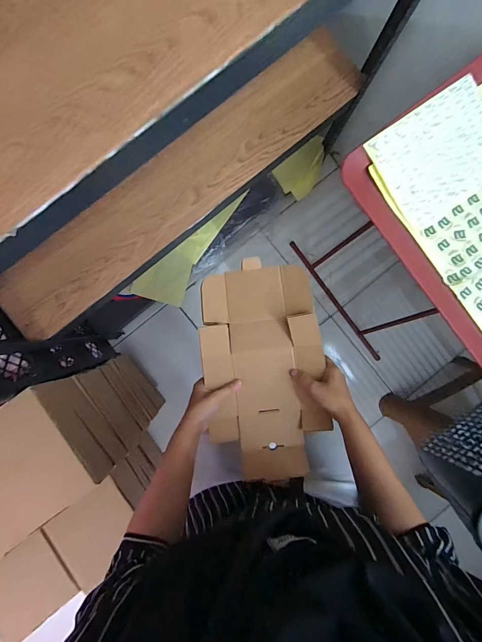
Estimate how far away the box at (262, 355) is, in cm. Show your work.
Edges: (252, 257), (276, 480)
Real size ≈ 39.3 cm
Apparent size = √((276 - 252)² + (480 - 257)²) = 224 px
Focal length ≈ 330 px
Distance from the camera = focal length × real size / apparent size = 330 × 39.3 / 224 = 57.9 cm
